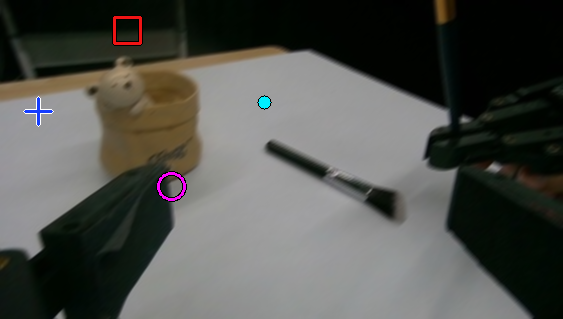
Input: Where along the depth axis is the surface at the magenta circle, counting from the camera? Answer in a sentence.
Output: The range from the camera to the surface at the magenta circle is 25.3 cm.
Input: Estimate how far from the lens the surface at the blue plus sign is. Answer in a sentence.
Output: Along the camera's viewing axis, the surface at the blue plus sign is 31.3 cm out.
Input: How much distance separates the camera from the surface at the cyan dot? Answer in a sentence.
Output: The surface at the cyan dot has a depth from the camera of 40.9 cm.
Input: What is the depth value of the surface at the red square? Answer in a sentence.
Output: From the viewpoint of this photo, the surface at the red square is 153.3 cm away.
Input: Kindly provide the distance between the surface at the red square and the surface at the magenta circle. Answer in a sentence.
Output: The distance separating the surface at the red square and the surface at the magenta circle is roughly 164.0 cm.
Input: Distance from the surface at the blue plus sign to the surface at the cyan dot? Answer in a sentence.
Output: distance from the surface at the cyan dot to the surface at the blue plus sign is roughly 26.3 cm
